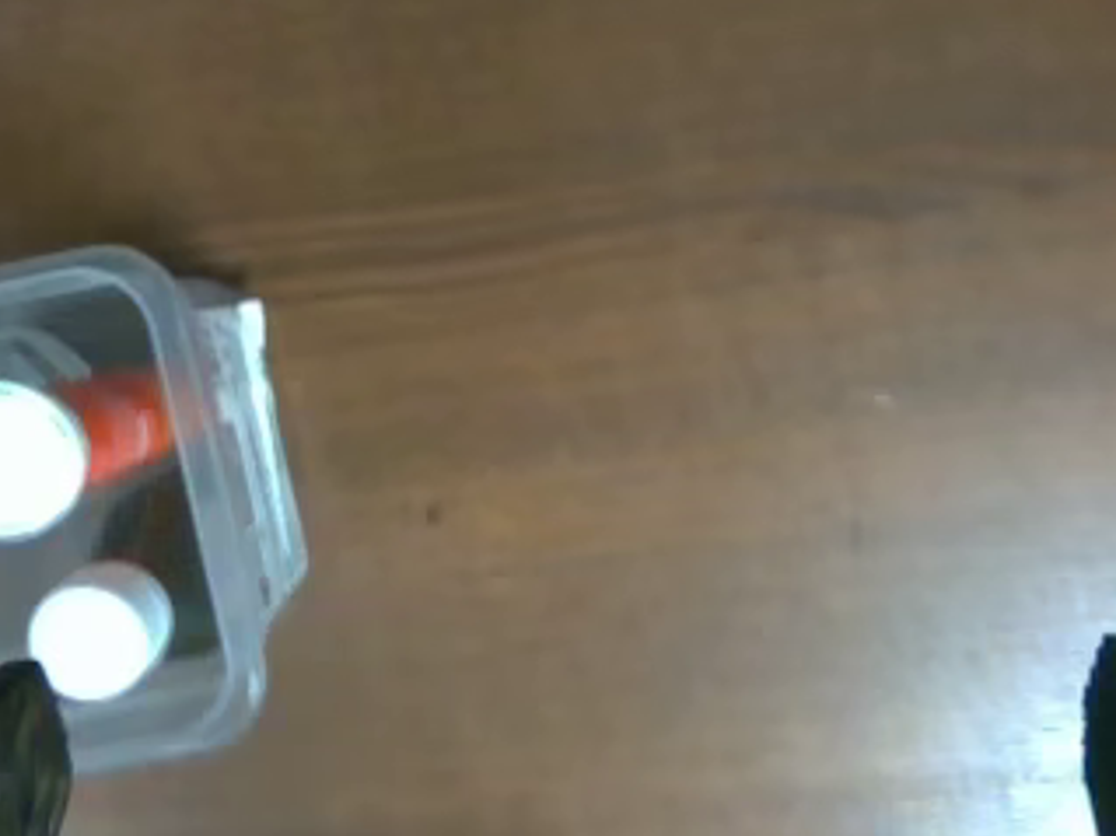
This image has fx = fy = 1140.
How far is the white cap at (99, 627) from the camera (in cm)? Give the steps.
Real size ≈ 3.1 cm
Opposite edges: (60, 588), (146, 674)
Size in the image = sqrt((146 - 60)^2 + (674 - 588)^2) = 122 px
Distance = focal length * real size / size in the image = 1140 * 3.1 / 122 = 29.0 cm
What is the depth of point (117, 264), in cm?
28.6
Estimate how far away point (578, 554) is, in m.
0.382
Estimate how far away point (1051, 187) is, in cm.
36.6
